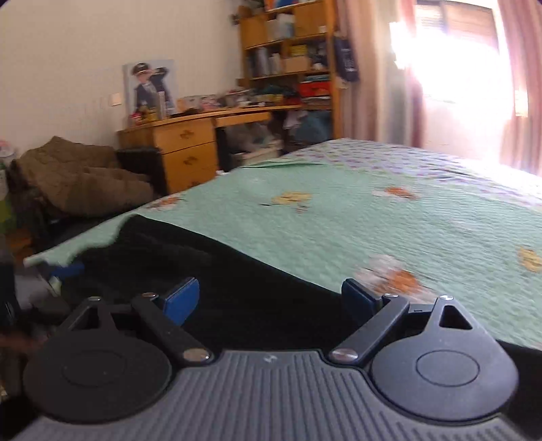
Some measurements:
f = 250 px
A string stretched from the green bedspread at <373, 210> to point <299, 50> would measure 85 inches.
The green bedspread at <373, 210> appears at a camera distance of 20 inches.
From where the picture was taken, point <299, 50> is about 78 inches away.
Looking at point <315, 266> and point <197, 156>, the one further back is point <197, 156>.
Relative to the camera, point <113, 56> sits at a depth of 48 inches.
Along the camera's viewing axis, point <402, 255> is 14 inches out.
Point <313, 264> has a depth from the camera of 14 inches.
The image puts point <237, 231> at a depth of 18 inches.
